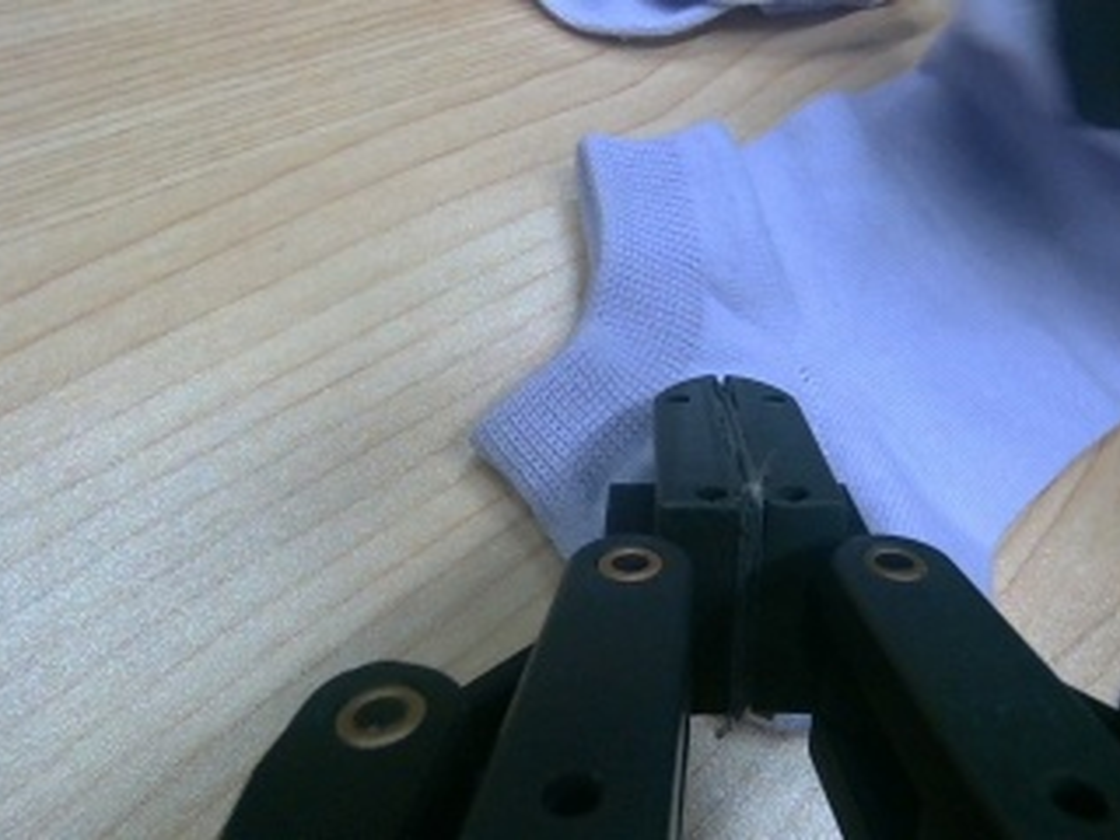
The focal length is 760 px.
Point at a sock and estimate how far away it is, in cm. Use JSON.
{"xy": [964, 264], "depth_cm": 13.5}
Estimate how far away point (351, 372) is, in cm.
10.9
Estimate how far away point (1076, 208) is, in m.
0.152
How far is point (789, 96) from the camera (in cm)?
15.7
